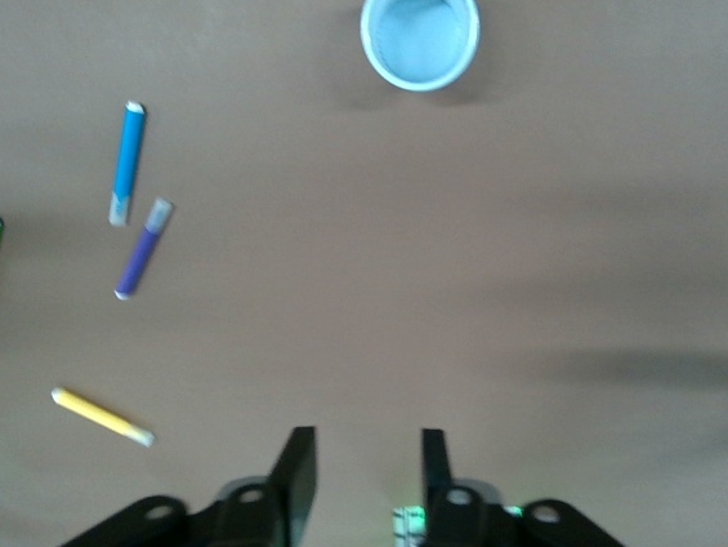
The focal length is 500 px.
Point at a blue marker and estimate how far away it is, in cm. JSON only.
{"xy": [135, 114], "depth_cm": 50.1}
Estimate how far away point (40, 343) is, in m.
0.615
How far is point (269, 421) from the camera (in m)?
0.645
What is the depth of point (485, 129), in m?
0.504
